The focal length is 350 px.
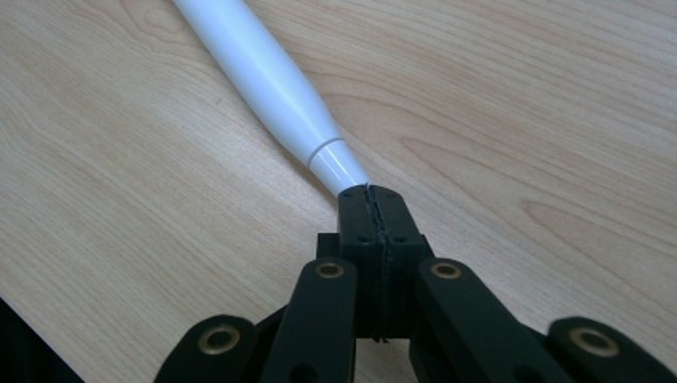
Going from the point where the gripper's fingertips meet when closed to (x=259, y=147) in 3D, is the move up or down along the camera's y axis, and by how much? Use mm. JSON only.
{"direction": "up", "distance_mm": 24}

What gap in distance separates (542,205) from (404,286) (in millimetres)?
77

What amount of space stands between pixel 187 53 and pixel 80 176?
2.83 inches

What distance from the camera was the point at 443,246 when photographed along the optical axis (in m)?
0.123

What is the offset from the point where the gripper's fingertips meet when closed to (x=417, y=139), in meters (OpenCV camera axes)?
(0.023, -0.027, 0.025)

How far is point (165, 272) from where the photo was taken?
12.8 centimetres

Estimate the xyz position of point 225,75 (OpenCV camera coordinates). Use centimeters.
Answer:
(-5.1, -5.2, 15.6)

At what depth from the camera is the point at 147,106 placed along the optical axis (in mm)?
154

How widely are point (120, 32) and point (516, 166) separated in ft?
0.634

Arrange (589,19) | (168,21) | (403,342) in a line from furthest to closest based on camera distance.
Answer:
(168,21) → (589,19) → (403,342)

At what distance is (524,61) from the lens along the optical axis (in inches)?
5.72

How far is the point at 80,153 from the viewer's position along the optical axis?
14.9 centimetres

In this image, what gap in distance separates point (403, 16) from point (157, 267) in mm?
149

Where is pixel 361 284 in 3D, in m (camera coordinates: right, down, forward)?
(0.005, 0.021, 0.078)

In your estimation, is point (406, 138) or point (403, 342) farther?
point (406, 138)

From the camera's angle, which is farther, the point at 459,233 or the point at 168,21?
the point at 168,21

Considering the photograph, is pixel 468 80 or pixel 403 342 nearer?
pixel 403 342

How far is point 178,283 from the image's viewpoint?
0.126 meters

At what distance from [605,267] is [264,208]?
0.121m

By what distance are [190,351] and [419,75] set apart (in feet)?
0.436

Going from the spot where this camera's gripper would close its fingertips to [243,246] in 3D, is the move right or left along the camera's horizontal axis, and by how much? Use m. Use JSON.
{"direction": "left", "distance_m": 0.044}

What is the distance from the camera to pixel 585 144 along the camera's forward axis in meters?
0.130

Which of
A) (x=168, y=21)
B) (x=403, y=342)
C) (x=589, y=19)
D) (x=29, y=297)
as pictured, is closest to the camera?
(x=403, y=342)

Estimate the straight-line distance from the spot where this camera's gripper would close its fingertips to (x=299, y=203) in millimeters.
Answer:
31

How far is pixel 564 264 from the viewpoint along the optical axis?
0.384ft

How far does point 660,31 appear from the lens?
145 millimetres

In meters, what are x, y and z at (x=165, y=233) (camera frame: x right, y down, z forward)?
(-0.066, 0.016, 0.133)
